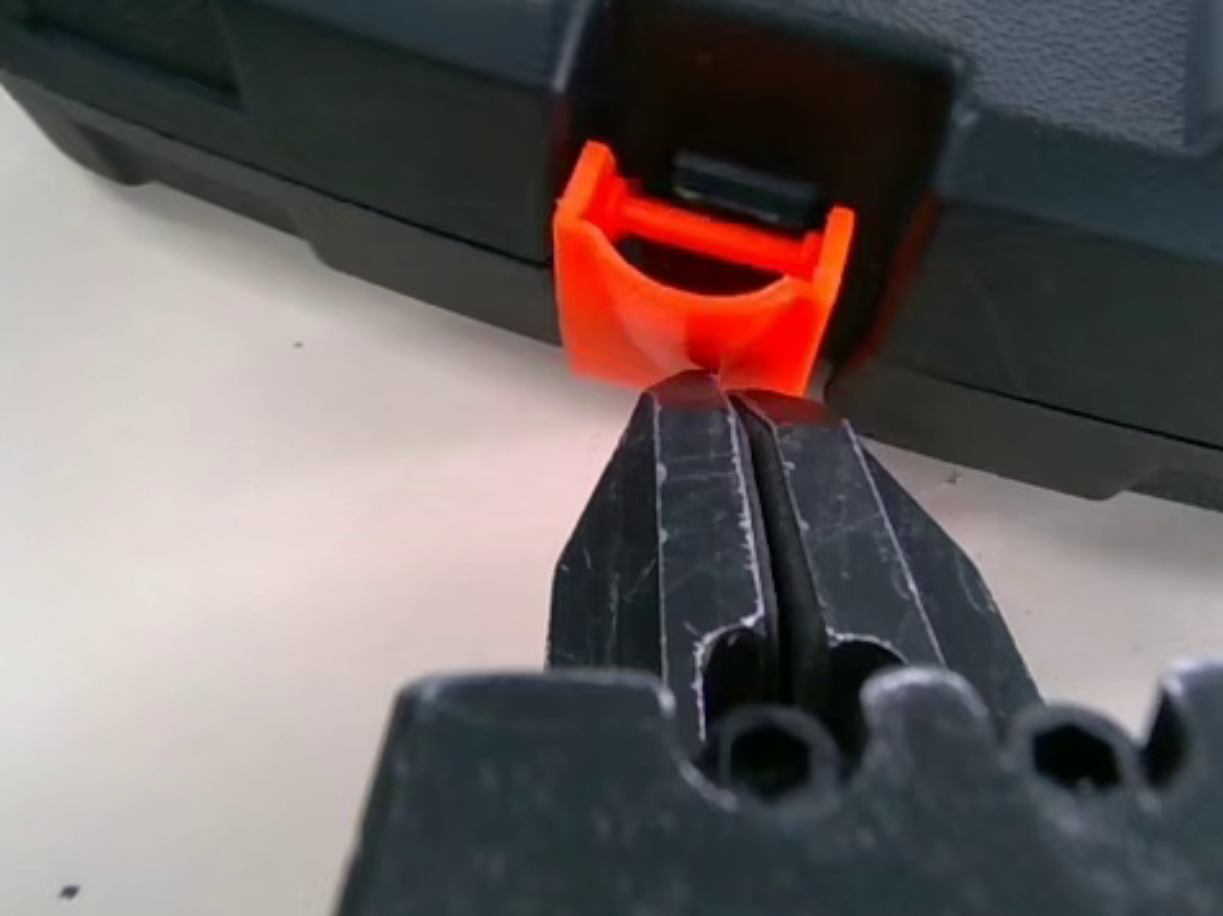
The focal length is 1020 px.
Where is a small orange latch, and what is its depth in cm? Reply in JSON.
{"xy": [637, 329], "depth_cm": 10.3}
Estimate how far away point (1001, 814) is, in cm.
4.4
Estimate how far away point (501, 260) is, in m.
0.124
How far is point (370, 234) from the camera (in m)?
0.132
